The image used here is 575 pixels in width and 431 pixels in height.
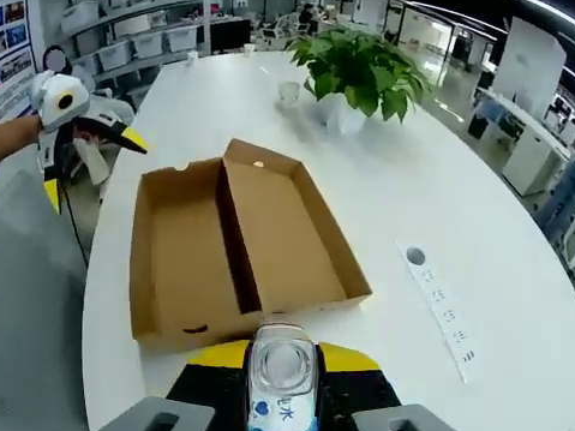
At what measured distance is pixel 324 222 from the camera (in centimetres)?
42.1

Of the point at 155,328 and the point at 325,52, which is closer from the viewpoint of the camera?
the point at 155,328

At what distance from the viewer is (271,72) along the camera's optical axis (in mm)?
1081

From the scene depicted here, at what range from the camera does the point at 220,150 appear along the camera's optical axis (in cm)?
59.5

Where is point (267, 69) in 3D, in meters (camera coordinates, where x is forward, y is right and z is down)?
(1.134, -0.101, -0.747)

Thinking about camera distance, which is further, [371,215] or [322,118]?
[322,118]

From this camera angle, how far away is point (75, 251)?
1.130ft

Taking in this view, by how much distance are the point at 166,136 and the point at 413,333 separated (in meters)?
0.75

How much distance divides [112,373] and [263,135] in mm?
631

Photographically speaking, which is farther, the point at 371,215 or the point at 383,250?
the point at 371,215

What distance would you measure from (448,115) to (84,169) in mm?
4863

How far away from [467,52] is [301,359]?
643.7 centimetres

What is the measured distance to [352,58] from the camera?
511 mm

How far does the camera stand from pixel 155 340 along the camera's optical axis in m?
0.23

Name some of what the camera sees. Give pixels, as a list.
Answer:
- bottle (282, 397)

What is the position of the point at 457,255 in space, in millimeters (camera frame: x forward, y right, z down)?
(432, 351, 78)

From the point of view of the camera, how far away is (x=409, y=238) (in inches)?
17.81

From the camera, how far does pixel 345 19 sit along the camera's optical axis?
4454 millimetres
